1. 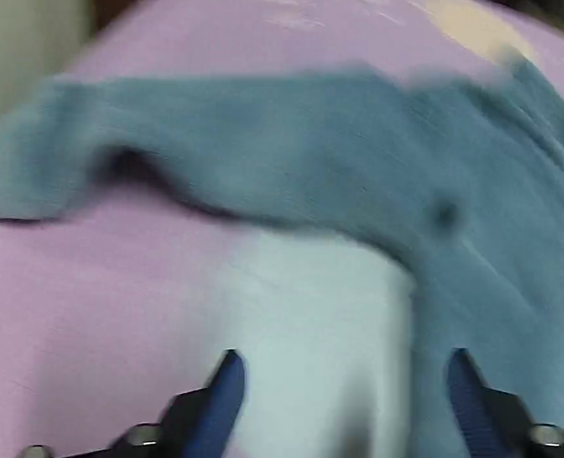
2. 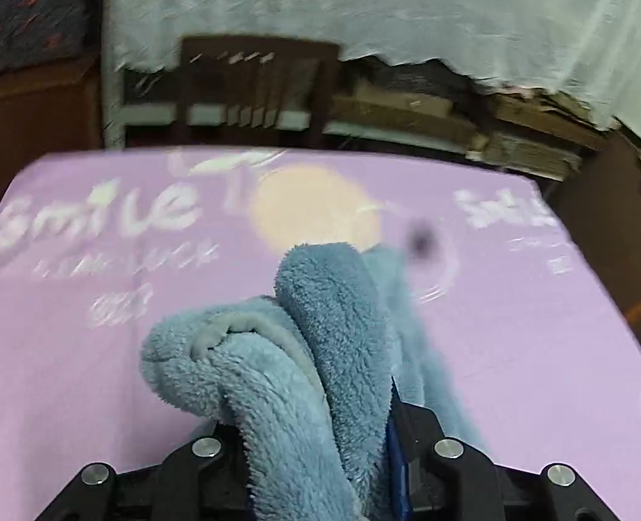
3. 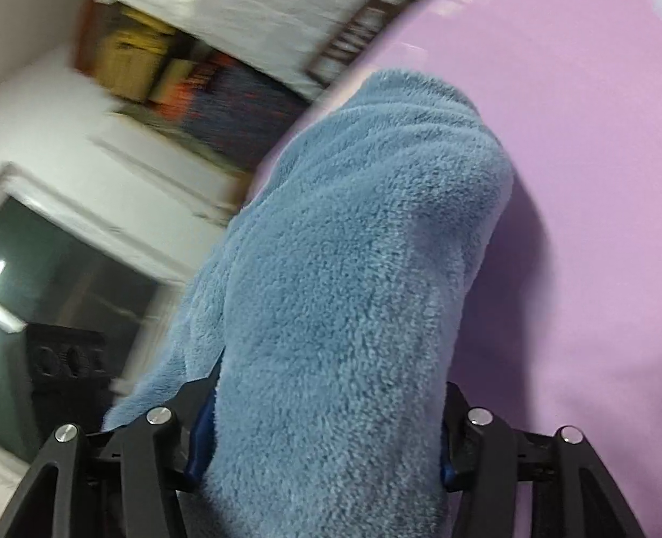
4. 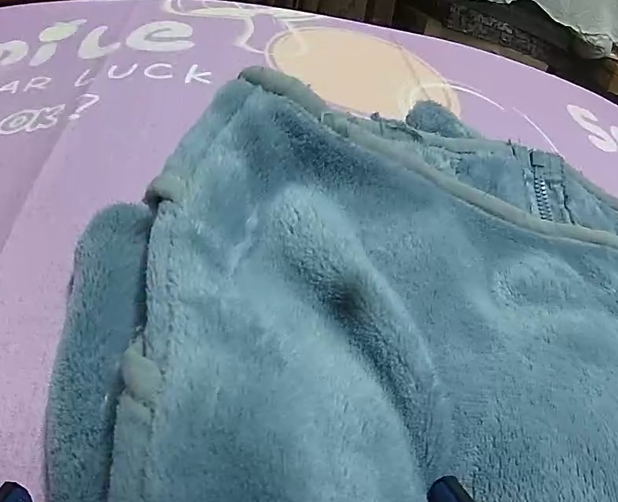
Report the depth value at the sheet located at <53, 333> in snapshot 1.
156 mm
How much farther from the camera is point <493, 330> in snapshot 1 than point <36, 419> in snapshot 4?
62 mm
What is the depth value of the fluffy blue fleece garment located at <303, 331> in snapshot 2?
98 mm
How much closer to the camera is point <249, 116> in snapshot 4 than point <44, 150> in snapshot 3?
962 mm
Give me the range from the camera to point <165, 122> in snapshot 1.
224 mm
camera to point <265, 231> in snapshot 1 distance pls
201 mm
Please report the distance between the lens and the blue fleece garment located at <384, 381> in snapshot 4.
111 mm
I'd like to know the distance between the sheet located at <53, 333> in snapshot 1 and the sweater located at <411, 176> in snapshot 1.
206 mm
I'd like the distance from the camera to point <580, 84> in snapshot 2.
1065 mm
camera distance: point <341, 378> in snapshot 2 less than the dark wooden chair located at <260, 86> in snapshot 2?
yep
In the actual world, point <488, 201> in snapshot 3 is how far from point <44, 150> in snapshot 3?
1849 mm
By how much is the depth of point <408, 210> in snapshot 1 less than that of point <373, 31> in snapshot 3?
633 mm
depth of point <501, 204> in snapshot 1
219 mm
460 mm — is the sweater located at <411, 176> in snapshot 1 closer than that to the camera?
yep
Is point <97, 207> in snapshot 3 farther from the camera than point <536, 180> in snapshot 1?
yep
